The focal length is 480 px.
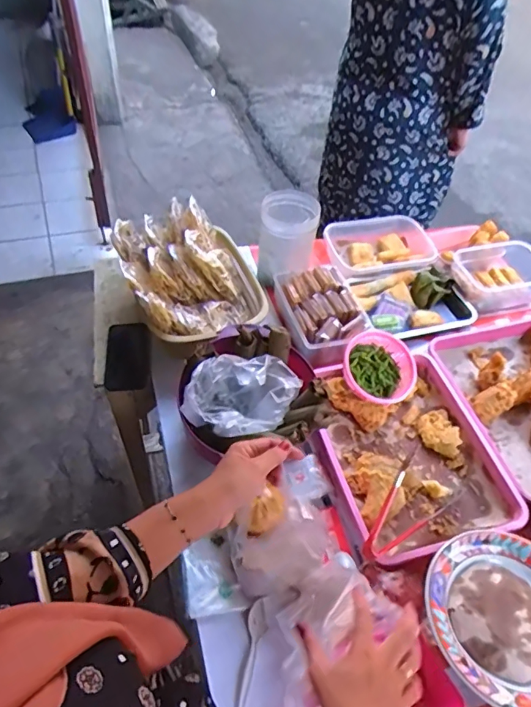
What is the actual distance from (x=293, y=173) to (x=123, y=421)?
6.786 ft

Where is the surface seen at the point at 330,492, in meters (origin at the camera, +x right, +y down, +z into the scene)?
(0.107, 0.230, 0.788)

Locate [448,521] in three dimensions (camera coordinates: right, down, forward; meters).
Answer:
(0.297, 0.274, 0.777)

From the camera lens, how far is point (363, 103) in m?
1.412

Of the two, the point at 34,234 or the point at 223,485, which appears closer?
the point at 223,485

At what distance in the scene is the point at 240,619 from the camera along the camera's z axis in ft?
2.159

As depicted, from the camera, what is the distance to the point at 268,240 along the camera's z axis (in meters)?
1.060

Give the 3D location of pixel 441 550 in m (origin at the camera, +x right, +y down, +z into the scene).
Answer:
(0.248, 0.278, 0.674)

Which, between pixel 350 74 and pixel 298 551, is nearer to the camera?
pixel 298 551

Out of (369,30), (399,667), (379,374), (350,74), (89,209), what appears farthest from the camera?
(89,209)

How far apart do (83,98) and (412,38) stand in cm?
117.2

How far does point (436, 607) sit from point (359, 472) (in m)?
0.231

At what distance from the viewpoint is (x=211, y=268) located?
96.9cm

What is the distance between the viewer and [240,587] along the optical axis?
0.677 meters

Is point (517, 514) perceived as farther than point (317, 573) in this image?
Yes

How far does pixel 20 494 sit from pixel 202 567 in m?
1.097

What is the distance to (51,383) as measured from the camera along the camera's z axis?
179.3 centimetres

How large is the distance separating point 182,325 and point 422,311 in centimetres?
52.8

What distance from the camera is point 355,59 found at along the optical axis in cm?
137.0

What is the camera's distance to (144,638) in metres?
0.435

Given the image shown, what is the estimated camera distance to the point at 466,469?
2.762 ft

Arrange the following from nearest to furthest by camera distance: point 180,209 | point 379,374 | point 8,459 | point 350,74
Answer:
point 379,374
point 180,209
point 350,74
point 8,459

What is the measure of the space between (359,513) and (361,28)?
48.51 inches
